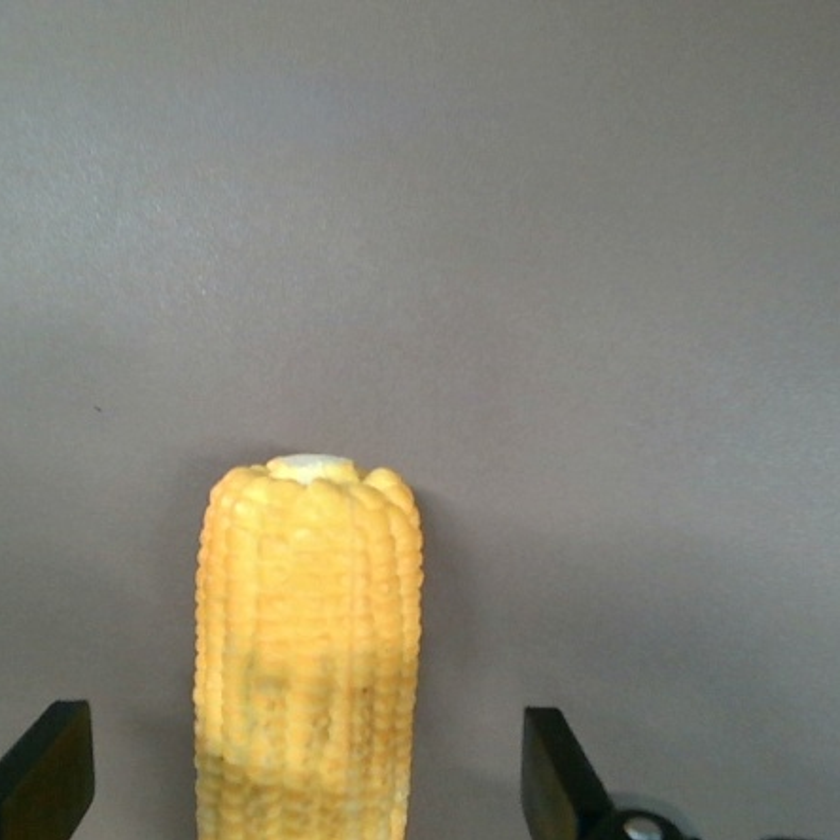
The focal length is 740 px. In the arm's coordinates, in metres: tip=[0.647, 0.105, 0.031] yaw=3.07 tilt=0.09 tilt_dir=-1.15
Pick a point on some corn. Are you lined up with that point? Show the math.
Corn: at (309, 559)
Going straight down, the gripper lands at: (314, 723)
Error right in the picture ≈ 0.000 m
Error up in the picture ≈ 0.039 m
Picture right, in the arm's axes = (cos(yaw), sin(yaw)) = (cos(3.07), sin(3.07)) = (-0.997, 0.072)
Picture up, in the arm's axes = (-sin(yaw), cos(yaw)) = (-0.072, -0.997)
Move = error right · picture right + error up · picture up = 0.000 · (-0.997, 0.072) + 0.039 · (-0.072, -0.997) = (-0.003, -0.039) m
New position = tip + move = (0.647, 0.105) + (-0.003, -0.039) = (0.644, 0.066) m
Distance to move = √((-0.003)² + (-0.039)²) = 0.039 m
Lined up (within 0.02 m)? 0.039 ≥ 0.02, so no
